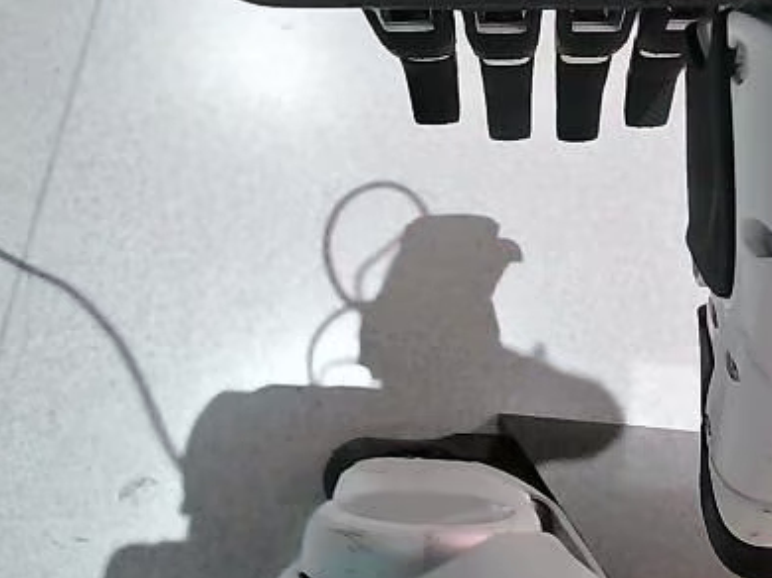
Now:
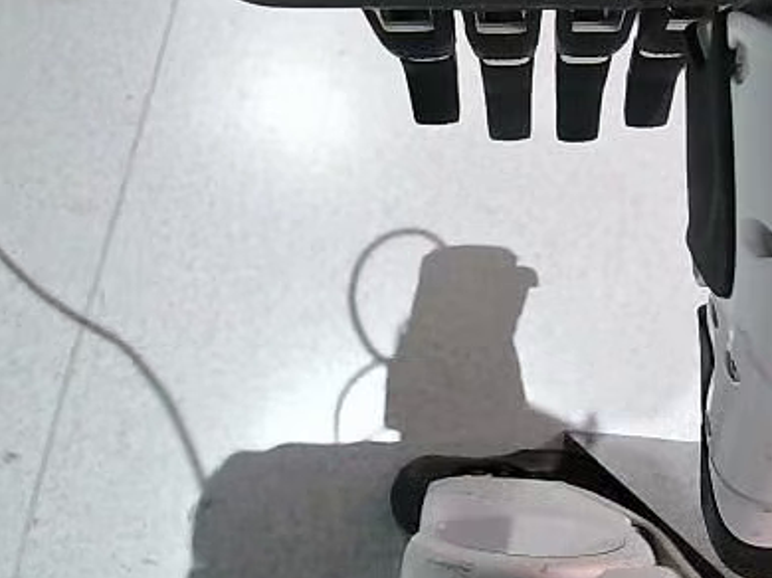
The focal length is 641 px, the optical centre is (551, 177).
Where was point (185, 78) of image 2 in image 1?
[118, 50]
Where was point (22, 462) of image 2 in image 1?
out of view
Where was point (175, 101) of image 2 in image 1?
[107, 75]
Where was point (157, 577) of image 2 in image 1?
[90, 552]
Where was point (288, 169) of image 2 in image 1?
[225, 147]
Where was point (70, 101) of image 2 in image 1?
out of view
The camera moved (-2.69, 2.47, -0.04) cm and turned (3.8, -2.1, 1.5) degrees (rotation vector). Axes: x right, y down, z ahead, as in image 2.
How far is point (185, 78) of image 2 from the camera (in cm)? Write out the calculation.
In image 1: (118, 50)
Lens distortion: small
Corrected for the turn = (118, 50) rotated by (-3.8, 2.1, -1.5) degrees = (153, 107)
Disparity in x = 153 - 185 = -32 px
Pixels from centre = 153 - 551 = -398 px
Depth = (focal length * move right - pixels from centre * move ahead) / disparity = (641 * (-2.69) - (-398) * (-0.04)) / (-32) = (-1724.29 - 15.92) / (-32) = -1740.21 / (-32) = 54.4 cm
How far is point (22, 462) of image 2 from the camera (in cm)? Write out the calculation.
In image 1: out of view, so can't triangulate
Depth by eye: about 43.7 cm
